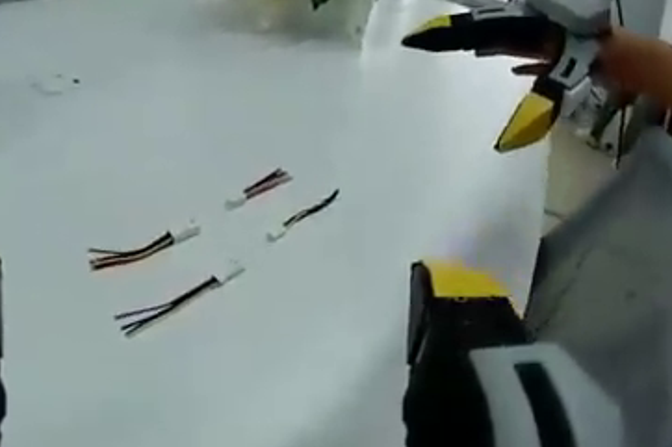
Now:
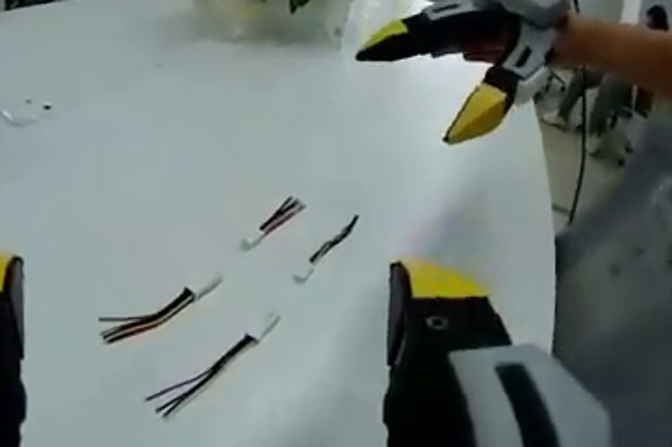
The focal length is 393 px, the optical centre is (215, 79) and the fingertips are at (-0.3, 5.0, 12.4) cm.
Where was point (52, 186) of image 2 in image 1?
[68, 146]
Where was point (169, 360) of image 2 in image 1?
[141, 290]
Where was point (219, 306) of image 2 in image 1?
[194, 251]
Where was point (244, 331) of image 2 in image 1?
[210, 273]
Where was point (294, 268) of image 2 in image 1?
[268, 228]
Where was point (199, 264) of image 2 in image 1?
[182, 213]
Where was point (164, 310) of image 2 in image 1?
[145, 248]
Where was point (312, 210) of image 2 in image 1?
[297, 182]
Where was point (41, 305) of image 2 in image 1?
[39, 243]
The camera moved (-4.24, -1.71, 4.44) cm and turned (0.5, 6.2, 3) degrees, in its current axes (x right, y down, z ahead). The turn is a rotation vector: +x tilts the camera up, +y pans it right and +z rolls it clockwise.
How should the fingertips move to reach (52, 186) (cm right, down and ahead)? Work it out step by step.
Match in image 1: (68, 146)
Lens distortion: too large to triangulate
Depth ~ 34.1 cm
Right of the camera ~ -15.4 cm
Down from the camera ~ 10.1 cm
From the fingertips = (right, down, depth) - fingertips = (-15.4, 10.1, 34.1) - (-0.3, 5.0, 12.4) = (-15.1, 5.1, 21.7) cm
Between the fingers? no
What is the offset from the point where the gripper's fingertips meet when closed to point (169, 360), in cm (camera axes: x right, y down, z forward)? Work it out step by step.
Match in image 1: (141, 290)
Lens distortion: large, but it mostly cancels out here
Corrected for the turn = (141, 290) rotated by (-0.5, -6.2, -3) degrees = (107, 305)
Shift in x = 107 - 169 = -62 px
Pixels from centre = 107 - 215 = -108 px
Depth = (focal length * move right - pixels from centre * move ahead) / shift = (393 * (-4.24) - (-108) * 4.44) / (-62) = (-1666.32 - (-479.52)) / (-62) = -1186.8 / (-62) = 19.1 cm
Right of the camera ~ -2.7 cm
Down from the camera ~ 16.9 cm
From the fingertips = (right, down, depth) - fingertips = (-2.7, 16.9, 19.1) - (-0.3, 5.0, 12.4) = (-2.4, 11.9, 6.7) cm
Between the fingers? no
